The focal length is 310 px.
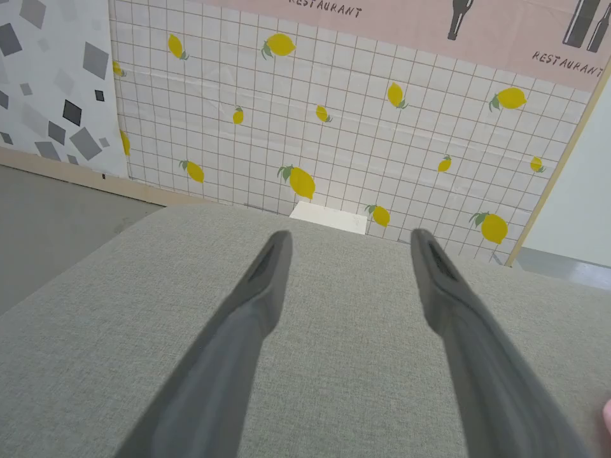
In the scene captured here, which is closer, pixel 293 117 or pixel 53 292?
pixel 53 292

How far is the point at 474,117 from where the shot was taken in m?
0.752

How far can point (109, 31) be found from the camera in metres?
0.858

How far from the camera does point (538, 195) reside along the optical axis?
802 mm

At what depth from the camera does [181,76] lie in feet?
2.882

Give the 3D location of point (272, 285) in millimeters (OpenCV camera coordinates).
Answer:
(-9, 16, 92)

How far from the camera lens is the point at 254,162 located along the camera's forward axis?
958 mm

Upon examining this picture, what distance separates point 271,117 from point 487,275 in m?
0.700

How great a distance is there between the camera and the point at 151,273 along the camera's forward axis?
1.098 feet

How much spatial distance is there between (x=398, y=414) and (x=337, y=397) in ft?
0.147

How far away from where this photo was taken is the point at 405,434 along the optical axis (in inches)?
8.20

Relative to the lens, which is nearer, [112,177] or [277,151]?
[277,151]

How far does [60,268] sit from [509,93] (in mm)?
1208

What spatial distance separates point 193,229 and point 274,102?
22.18 inches

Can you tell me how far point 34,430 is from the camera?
0.202 metres

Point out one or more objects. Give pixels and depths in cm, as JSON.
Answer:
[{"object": "wall panel", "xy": [345, 114], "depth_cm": 82.6}]

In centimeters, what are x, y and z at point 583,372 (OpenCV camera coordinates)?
(25.6, 13.4, 26.0)
